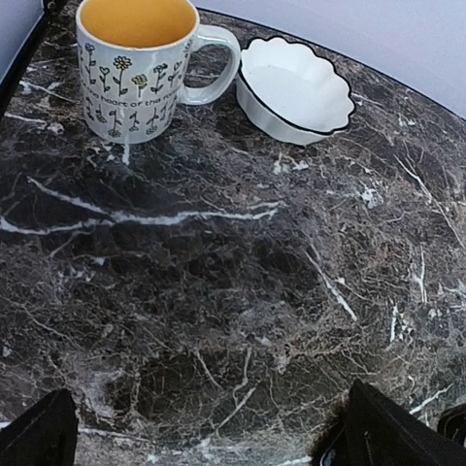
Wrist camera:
<question>After the wrist spins the camera 180 degrees about its viewing axis, where does the white cup appear, right or left?</question>
<answer>Right.</answer>
<question>Is a right pan the correct fix for the white cup being off-centre?</question>
<answer>No.</answer>
